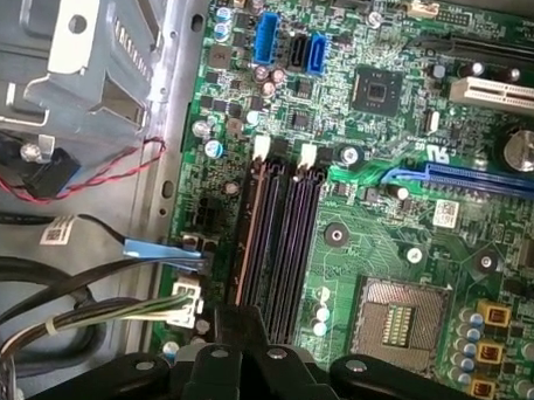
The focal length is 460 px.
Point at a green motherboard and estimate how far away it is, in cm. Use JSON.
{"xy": [393, 195], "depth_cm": 22.2}
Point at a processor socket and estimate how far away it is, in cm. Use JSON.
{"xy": [400, 319], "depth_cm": 22.5}
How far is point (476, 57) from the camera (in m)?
0.22
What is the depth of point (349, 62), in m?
0.22
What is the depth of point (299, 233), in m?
0.22
